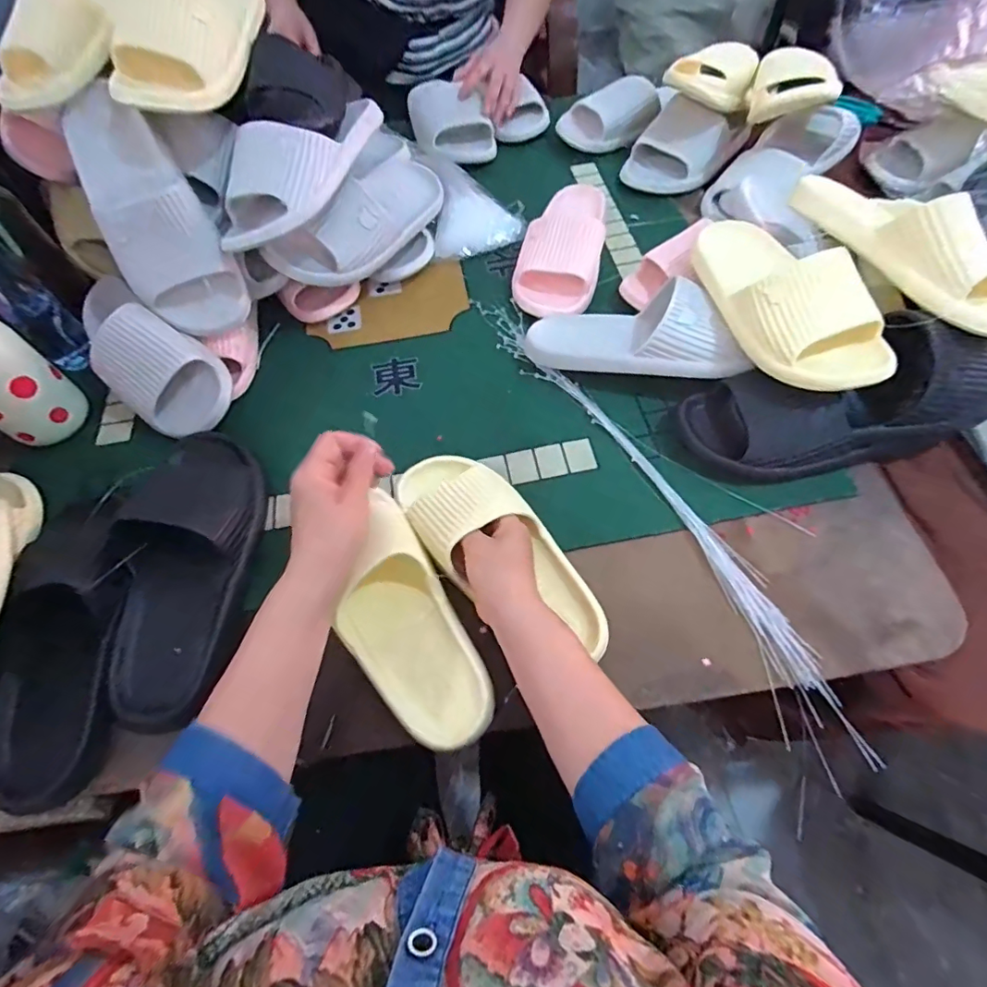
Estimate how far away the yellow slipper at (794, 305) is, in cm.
48.4
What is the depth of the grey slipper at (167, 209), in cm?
54.2
